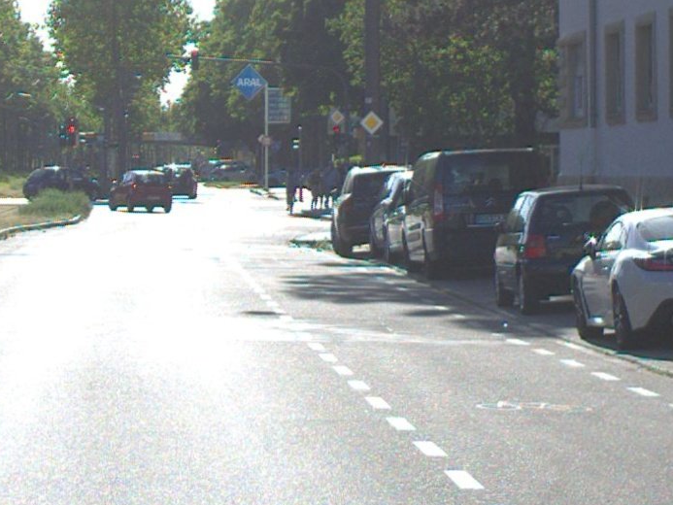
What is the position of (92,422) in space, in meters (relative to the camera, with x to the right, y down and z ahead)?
(-1.62, 1.12, 22.09)

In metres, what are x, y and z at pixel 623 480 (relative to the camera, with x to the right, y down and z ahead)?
(1.59, 1.25, 18.62)

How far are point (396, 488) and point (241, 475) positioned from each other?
962mm

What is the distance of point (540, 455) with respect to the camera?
2031 cm

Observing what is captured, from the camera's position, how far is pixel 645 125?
2333 inches

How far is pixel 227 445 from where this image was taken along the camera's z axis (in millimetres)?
20496

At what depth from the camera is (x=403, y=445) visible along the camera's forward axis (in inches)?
818

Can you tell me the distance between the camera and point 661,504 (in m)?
17.3

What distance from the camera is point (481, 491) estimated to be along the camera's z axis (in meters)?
17.7

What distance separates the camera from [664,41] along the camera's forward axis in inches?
2253

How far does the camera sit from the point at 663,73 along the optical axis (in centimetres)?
5752

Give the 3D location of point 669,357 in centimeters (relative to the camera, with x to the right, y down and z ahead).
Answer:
(312, 98, 3143)

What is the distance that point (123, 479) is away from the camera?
58.8 feet
